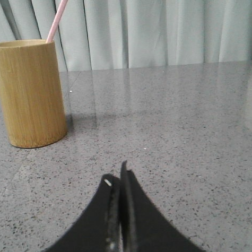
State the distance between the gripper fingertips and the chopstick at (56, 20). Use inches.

11

